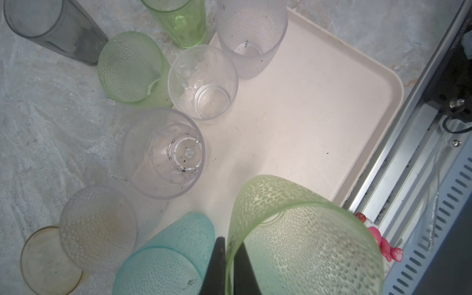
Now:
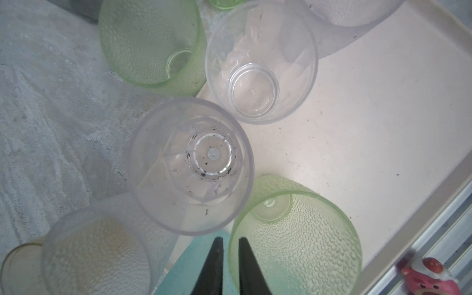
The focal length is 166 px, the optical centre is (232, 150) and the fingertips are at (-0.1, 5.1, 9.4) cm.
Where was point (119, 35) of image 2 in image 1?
[111, 72]
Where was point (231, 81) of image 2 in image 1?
[196, 97]
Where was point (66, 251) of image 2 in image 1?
[75, 225]
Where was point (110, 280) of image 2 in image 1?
[108, 250]
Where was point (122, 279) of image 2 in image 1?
[117, 249]
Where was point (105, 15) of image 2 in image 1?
[101, 61]
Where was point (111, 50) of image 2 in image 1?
[106, 83]
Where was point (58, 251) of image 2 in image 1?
[70, 223]
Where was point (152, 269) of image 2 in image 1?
[138, 235]
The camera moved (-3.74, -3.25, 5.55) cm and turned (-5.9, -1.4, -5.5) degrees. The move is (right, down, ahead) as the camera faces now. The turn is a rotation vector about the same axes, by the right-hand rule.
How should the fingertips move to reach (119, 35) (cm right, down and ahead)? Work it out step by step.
In image 1: (111, 72)
Lens distortion: small
Without the rotation = (111, 72) rotated by (5.9, 1.4, 5.5) degrees = (119, 40)
Shift in y = 40 - 35 = 5 px, too small to triangulate
Depth ≈ 12.6 cm
Right of the camera ≈ -8.6 cm
Down from the camera ≈ -8.2 cm
Offset = (right, down, depth) - fingertips = (-8.6, -8.2, 12.6) - (-0.1, 5.1, 9.4) = (-8.5, -13.3, 3.2) cm
Would closing now pinch that exact spot? no
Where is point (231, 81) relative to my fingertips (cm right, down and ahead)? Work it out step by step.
In image 1: (196, 97)
Lens distortion: small
Without the rotation = (196, 97) rotated by (5.9, 1.4, 5.5) degrees = (205, 75)
Shift in x = 205 - 231 = -26 px
Pixels from centre = 205 - 232 = -27 px
Depth = (focal length * move right - pixels from centre * move ahead) / shift = (166 * (-3.74) - (-27) * 5.55) / (-26) = (-620.84 - (-149.85)) / (-26) = -470.99 / (-26) = 18.1 cm
Right of the camera ≈ -0.1 cm
Down from the camera ≈ -7.1 cm
Offset = (right, down, depth) - fingertips = (-0.1, -7.1, 18.1) - (-0.1, 5.1, 9.4) = (0.0, -12.2, 8.7) cm
Would closing now pinch that exact spot? no
